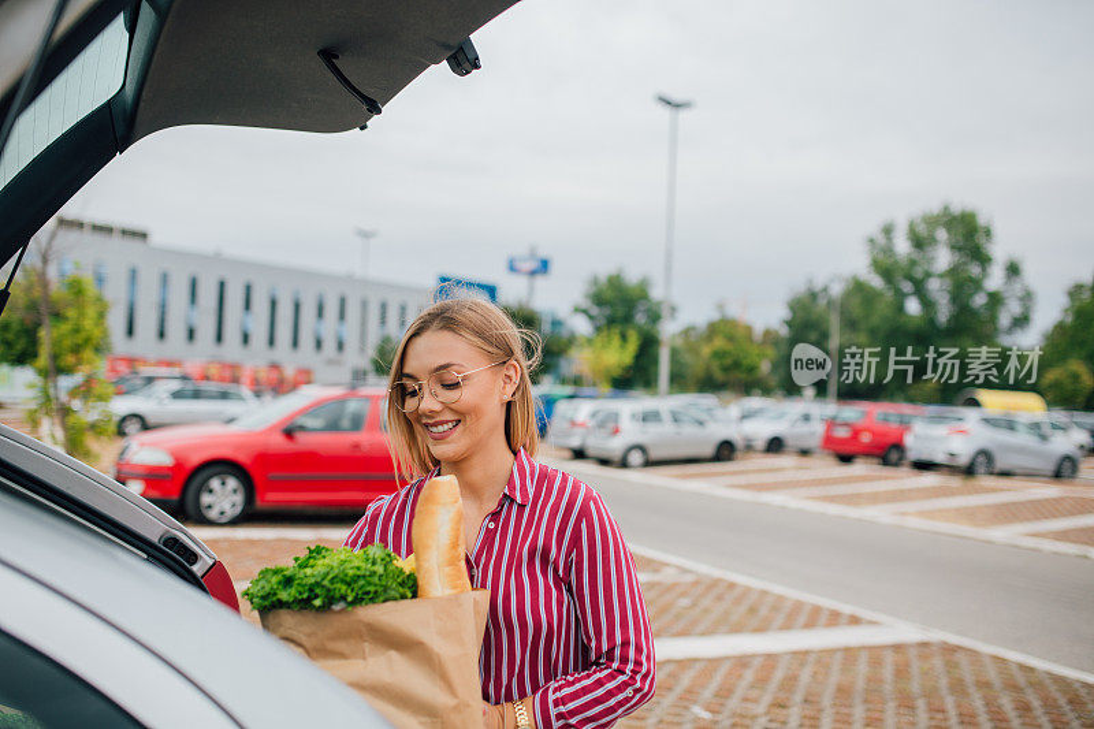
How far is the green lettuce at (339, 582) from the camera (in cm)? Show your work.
Endpoints: (242, 592), (417, 586)
True size ≈ 26.0 cm
Apparent size = √((417 − 242)² + (592 − 586)²) = 175 px
Focal length ≈ 840 px
Depth = focal length × true size / apparent size = 840 × 26.0 / 175 = 124.8 cm
